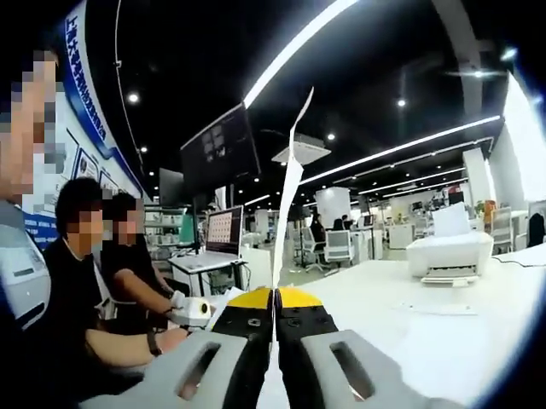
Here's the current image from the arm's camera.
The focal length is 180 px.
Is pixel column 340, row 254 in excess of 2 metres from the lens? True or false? true
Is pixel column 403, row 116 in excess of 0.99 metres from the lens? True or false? true
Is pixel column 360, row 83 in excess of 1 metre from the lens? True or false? true
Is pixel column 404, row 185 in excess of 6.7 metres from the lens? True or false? false
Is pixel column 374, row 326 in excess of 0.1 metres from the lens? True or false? true
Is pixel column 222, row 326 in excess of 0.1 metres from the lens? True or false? false
